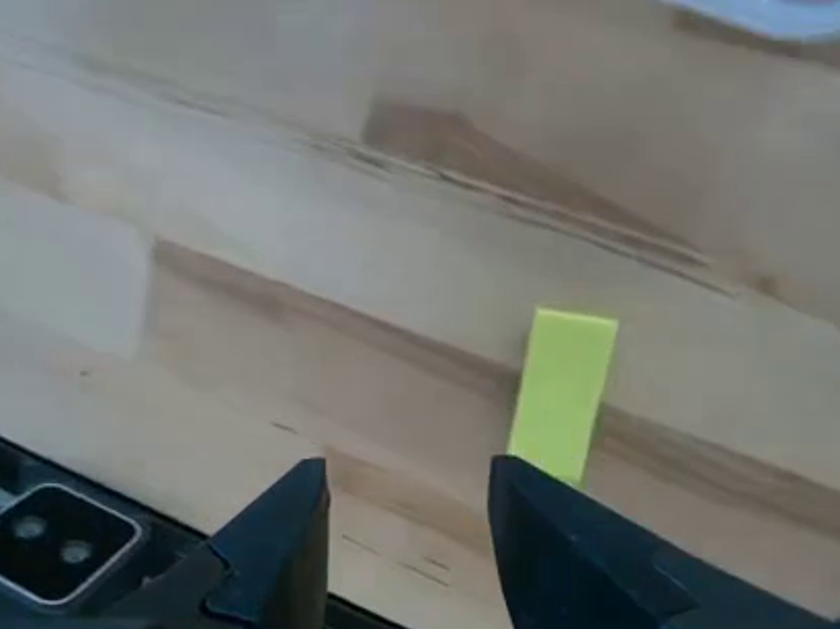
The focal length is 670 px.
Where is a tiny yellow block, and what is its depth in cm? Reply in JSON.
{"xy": [566, 384], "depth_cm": 17.5}
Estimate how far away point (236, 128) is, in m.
0.181
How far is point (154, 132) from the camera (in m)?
0.188
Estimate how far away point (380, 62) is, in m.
0.166
